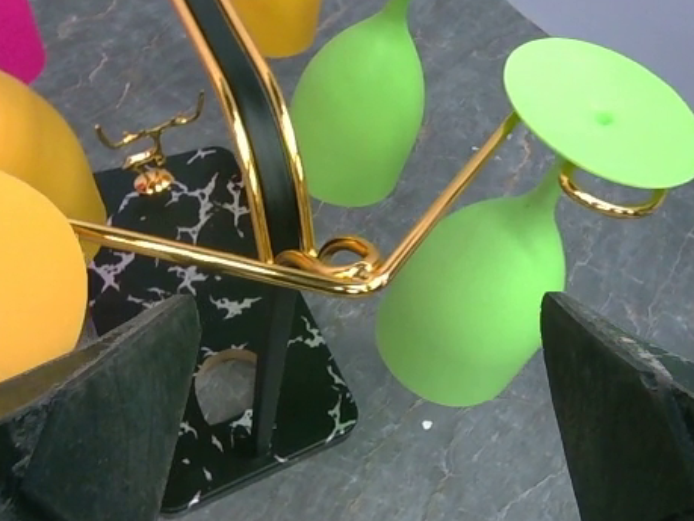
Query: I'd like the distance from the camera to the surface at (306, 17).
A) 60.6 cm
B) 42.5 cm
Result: B
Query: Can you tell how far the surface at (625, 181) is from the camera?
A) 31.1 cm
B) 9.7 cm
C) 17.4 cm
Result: C
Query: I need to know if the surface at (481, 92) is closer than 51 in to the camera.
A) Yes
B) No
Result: A
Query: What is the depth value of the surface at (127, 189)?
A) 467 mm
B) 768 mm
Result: A
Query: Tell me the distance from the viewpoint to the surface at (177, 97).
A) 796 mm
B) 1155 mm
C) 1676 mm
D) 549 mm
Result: D
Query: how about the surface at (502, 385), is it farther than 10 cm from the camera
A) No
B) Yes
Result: B
